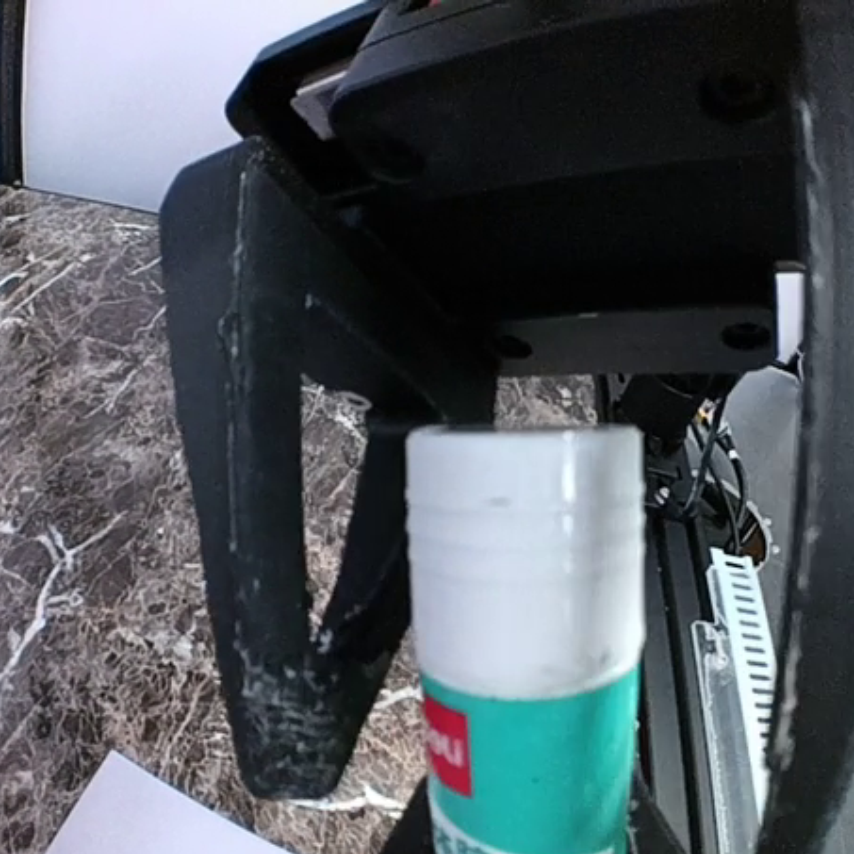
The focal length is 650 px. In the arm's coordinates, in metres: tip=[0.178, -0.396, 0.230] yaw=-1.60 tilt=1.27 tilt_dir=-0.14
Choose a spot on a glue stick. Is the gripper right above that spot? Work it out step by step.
Glue stick: pixel (525, 523)
Spot straight below the gripper: (531, 798)
Gap right in the picture ≈ -0.020 m
Gap up in the picture ≈ 0.004 m
Picture right, in the arm's axes = (cos(yaw), sin(yaw)) = (cos(-1.60), sin(-1.60)) = (-0.029, -1.000)
Picture up, in the arm's axes = (-sin(yaw), cos(yaw)) = (1.000, -0.029)
Move = gap right × picture right + gap up × picture up = -0.020 × (-0.029, -1.000) + 0.004 × (1.000, -0.029) = (0.005, 0.020) m
Target = tip + move = (0.178, -0.396) + (0.005, 0.020) = (0.183, -0.376) m
Distance to move = √(0.005² + 0.020²) = 0.021 m
Lined up (within 0.02 m)? 0.021 ≥ 0.02, so no
